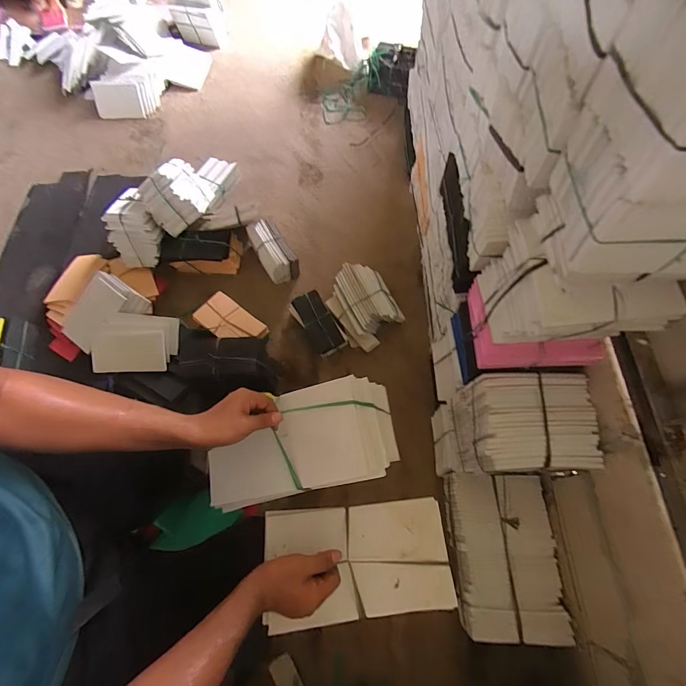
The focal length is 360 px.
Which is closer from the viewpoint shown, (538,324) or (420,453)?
(538,324)

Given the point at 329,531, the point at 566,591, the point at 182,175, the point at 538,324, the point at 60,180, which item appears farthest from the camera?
the point at 60,180

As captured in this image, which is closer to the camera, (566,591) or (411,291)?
(566,591)

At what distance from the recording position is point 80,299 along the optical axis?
1.456 metres

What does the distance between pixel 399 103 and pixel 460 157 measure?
1096 millimetres

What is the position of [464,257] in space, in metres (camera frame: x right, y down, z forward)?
(0.359, -0.254, 1.071)

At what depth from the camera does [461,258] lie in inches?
42.94

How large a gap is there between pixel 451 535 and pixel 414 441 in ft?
1.131

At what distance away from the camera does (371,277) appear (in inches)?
61.08

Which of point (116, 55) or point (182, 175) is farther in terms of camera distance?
point (116, 55)

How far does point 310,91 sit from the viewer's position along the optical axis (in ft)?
6.831

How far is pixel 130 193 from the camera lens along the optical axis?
150.5 centimetres

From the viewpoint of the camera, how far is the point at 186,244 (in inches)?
60.89

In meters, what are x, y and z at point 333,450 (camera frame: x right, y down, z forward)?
(-0.016, 0.171, 0.575)

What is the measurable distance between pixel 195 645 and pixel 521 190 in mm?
983

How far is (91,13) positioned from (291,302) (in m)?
1.994

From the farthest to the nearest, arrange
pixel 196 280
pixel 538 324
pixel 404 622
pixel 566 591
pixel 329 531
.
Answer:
pixel 196 280 > pixel 404 622 > pixel 566 591 > pixel 538 324 > pixel 329 531

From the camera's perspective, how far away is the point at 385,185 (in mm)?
1879

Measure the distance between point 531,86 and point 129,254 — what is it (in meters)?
1.532

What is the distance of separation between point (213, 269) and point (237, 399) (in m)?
1.220

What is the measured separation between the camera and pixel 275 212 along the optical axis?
5.876ft

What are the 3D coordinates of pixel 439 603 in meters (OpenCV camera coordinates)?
(0.152, 0.408, 0.565)

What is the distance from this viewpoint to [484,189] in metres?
0.947
